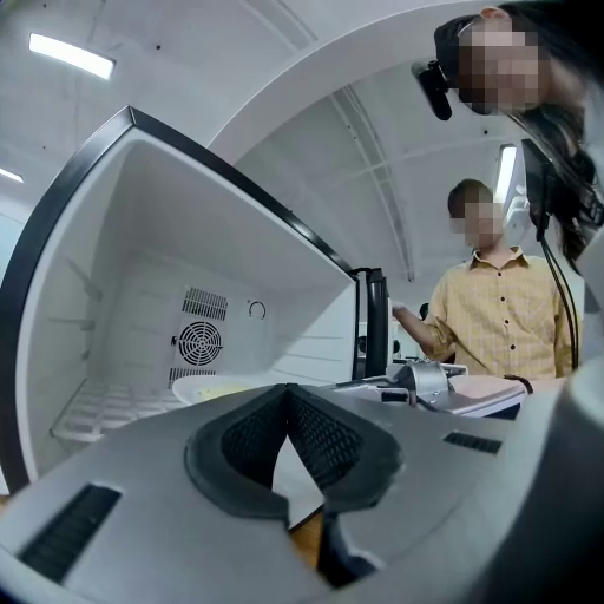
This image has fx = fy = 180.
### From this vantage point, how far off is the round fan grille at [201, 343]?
Depth: 0.303 m.

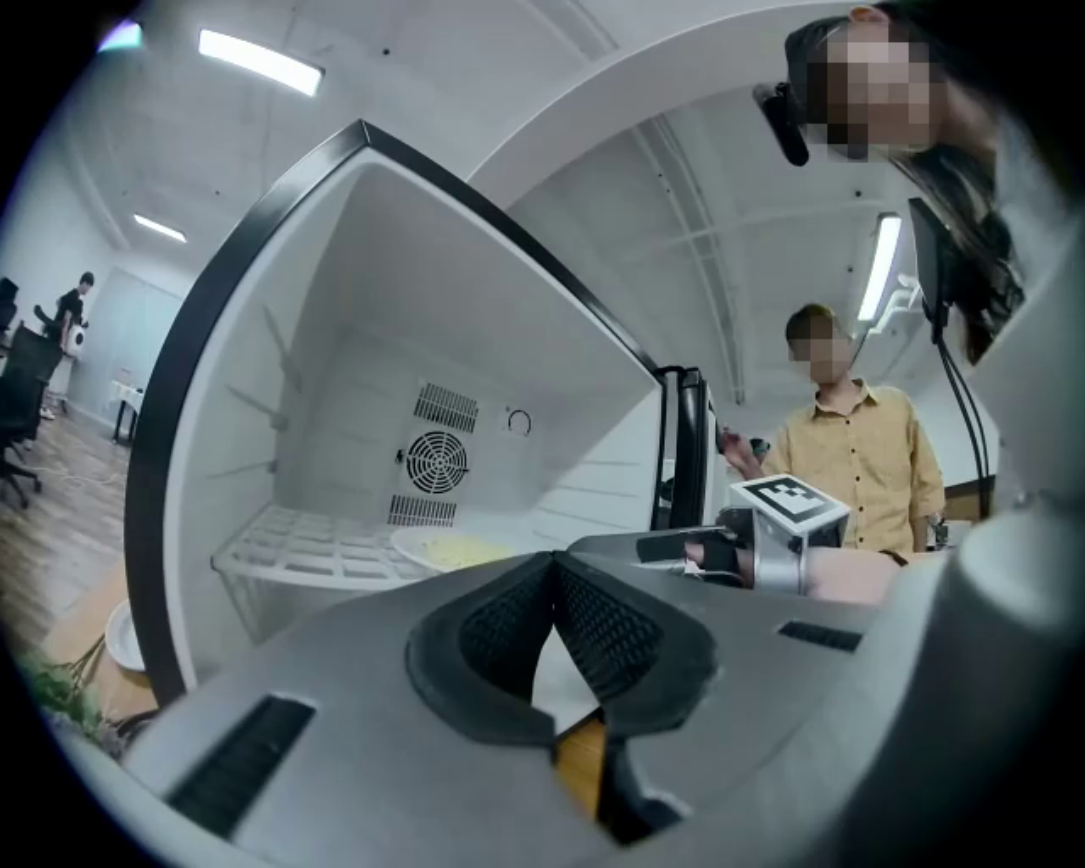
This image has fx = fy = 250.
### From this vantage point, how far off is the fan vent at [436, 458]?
Depth: 0.309 m.

